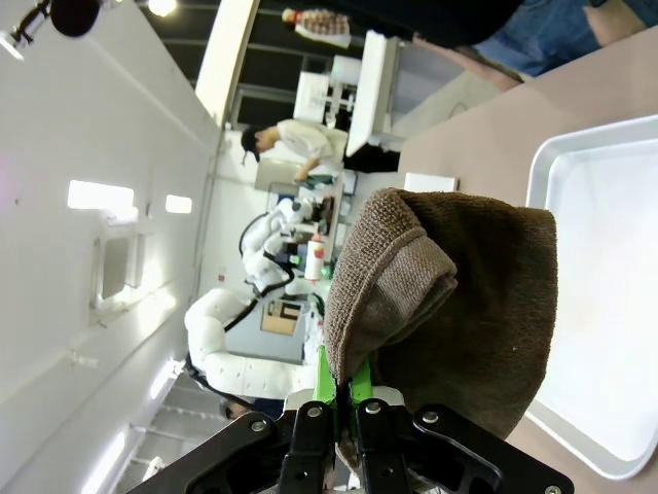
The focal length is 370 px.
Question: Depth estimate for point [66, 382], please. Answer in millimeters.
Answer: 2040 mm or so.

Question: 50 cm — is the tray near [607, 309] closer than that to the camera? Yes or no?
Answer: yes

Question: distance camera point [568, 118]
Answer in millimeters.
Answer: Around 424 mm.

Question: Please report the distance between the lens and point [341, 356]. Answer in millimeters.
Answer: 120 mm or so.

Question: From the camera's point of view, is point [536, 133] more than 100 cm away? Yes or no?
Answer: no

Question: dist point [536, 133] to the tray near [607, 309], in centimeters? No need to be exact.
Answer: Roughly 30 cm in a straight line.

